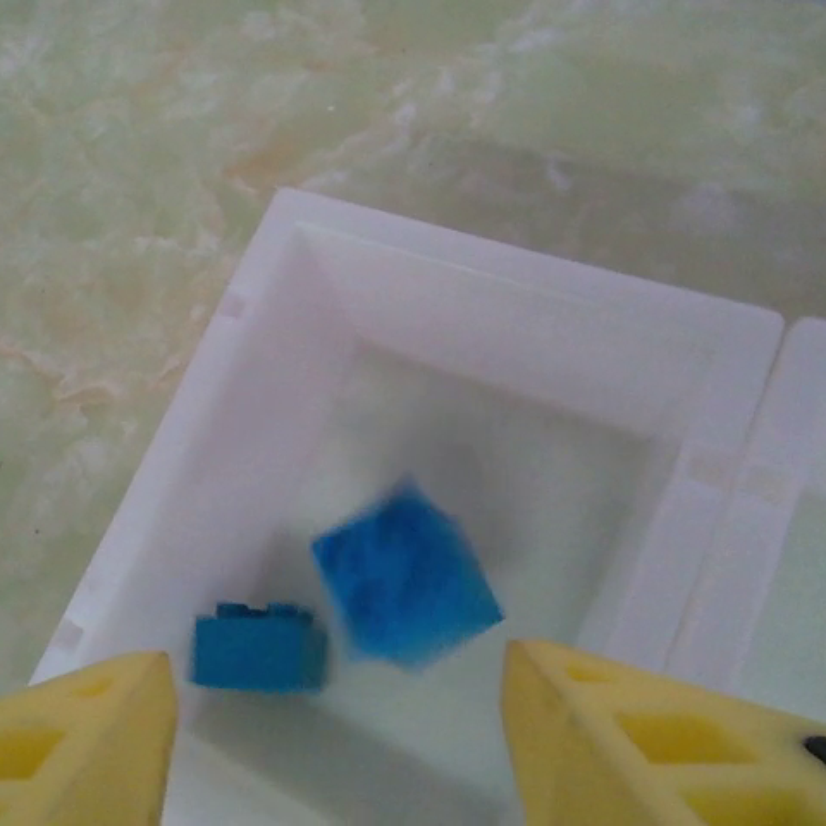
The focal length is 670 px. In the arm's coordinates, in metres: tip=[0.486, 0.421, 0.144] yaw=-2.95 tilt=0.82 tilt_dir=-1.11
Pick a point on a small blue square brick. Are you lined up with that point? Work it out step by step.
Small blue square brick: pixel (398, 567)
Where the gripper would land if it went straight down: (451, 664)
Error right in the picture ~ -0.008 m
Error up in the picture ~ 0.026 m
Picture right, in the arm's axes = (cos(yaw), sin(yaw)) = (cos(-2.95), sin(-2.95)) = (-0.982, -0.190)
Picture up, in the arm's axes = (-sin(yaw), cos(yaw)) = (0.190, -0.982)
Move = error right * picture right + error up * picture up = -0.008 * (-0.982, -0.190) + 0.026 * (0.190, -0.982) = (0.013, -0.024) m
Goal = tip + move = (0.486, 0.421) + (0.013, -0.024) = (0.499, 0.397) m
Distance to move = sqrt(0.013**2 + (-0.024)**2) = 0.027 m
Lined up (within 0.02 m)? 0.027 >= 0.02, so no
